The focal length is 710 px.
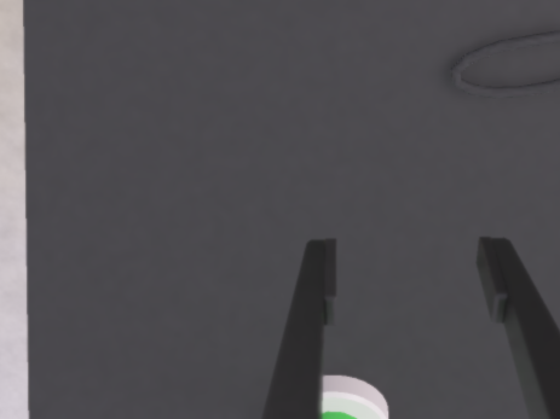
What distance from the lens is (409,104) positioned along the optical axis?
436 millimetres

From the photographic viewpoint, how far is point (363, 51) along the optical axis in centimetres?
41.9

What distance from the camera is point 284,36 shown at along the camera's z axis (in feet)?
1.376

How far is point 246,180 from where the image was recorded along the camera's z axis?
0.482 metres

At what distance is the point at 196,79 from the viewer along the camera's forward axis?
442 millimetres

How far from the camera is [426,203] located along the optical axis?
47.8 cm

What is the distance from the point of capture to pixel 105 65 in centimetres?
44.3

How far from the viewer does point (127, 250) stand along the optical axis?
52.8 cm
